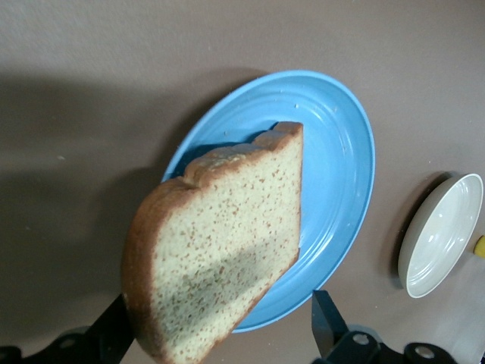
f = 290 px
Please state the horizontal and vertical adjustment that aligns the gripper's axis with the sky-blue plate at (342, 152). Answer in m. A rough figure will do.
0.09 metres right, then 0.08 metres up.
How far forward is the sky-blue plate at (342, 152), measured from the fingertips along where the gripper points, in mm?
92 millimetres.
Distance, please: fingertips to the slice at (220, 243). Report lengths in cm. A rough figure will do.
4 centimetres.
